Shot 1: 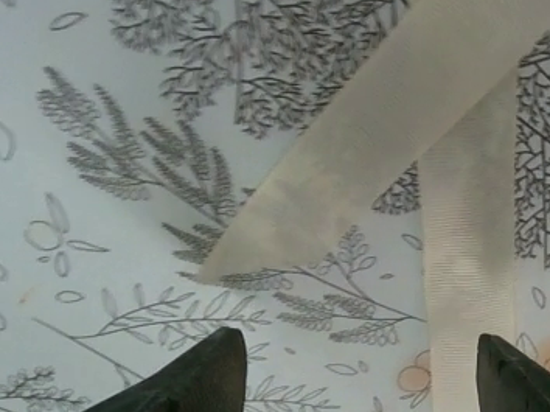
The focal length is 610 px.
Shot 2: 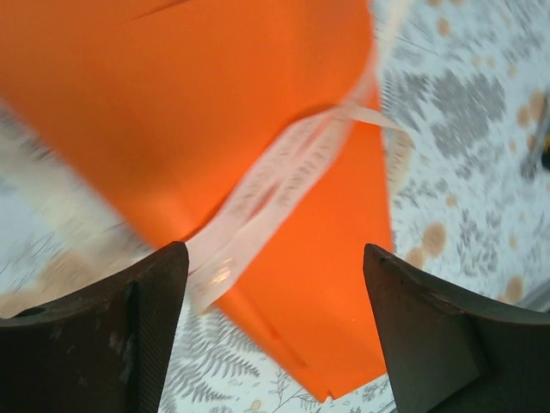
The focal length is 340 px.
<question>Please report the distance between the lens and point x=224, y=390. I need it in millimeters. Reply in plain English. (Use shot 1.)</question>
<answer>Somewhere near 126mm.</answer>
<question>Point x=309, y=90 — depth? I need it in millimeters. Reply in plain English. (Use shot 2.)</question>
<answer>About 274mm.</answer>
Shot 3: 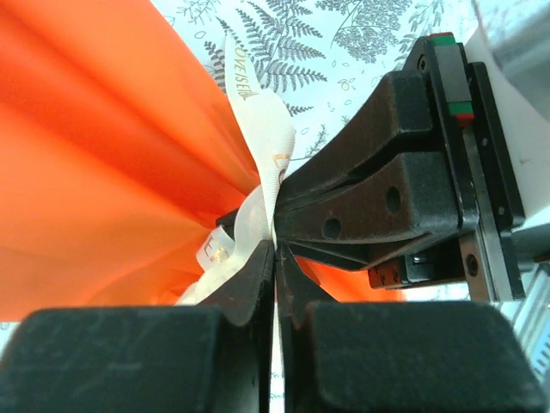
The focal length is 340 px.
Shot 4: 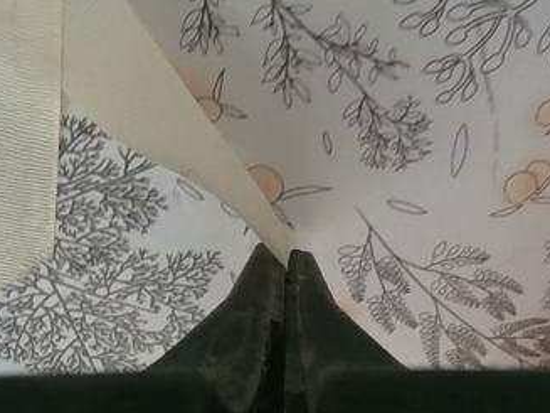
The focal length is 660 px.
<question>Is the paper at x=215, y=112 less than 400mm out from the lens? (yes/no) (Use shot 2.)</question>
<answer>Yes.</answer>
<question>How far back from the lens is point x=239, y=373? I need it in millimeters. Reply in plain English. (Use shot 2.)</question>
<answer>I'd estimate 294mm.</answer>
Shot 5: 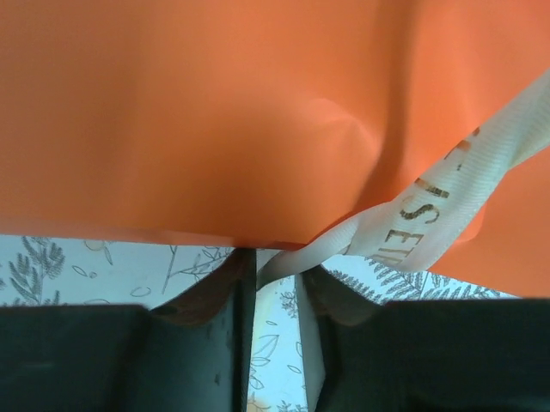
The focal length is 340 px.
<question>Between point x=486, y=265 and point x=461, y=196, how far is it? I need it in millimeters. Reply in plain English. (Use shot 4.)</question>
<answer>I get 25mm.</answer>
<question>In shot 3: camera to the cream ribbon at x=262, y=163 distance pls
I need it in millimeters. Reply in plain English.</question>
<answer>145mm, roughly.</answer>
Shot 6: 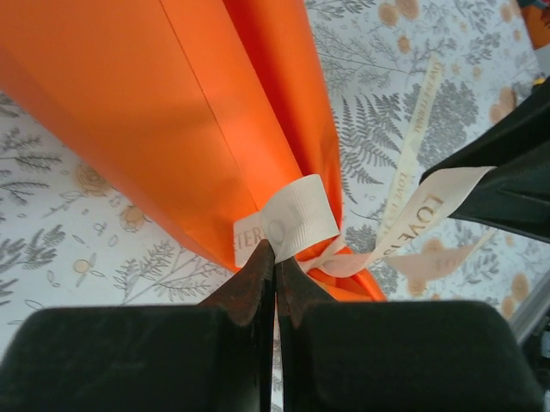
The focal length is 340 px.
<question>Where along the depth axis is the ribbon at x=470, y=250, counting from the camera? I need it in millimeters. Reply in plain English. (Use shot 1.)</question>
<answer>Looks like 156mm.</answer>
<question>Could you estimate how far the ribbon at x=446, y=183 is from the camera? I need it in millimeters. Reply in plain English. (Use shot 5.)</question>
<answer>Roughly 127mm from the viewpoint.</answer>
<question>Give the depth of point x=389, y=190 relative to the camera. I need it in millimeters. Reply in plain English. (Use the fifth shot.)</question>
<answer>About 149mm.</answer>
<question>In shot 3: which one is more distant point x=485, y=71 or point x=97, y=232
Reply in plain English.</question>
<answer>I'd go with point x=97, y=232.</answer>
